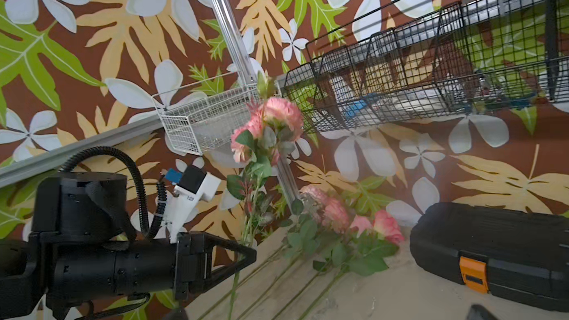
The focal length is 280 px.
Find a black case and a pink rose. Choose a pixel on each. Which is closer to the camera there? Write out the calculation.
Black case: pixel (535, 249), depth ~ 39.6 cm
Pink rose: pixel (385, 225), depth ~ 61.0 cm
Depths: 39.6 < 61.0
Closer: black case
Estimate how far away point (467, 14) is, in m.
0.415
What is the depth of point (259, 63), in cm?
81.1
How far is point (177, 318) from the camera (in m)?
0.088
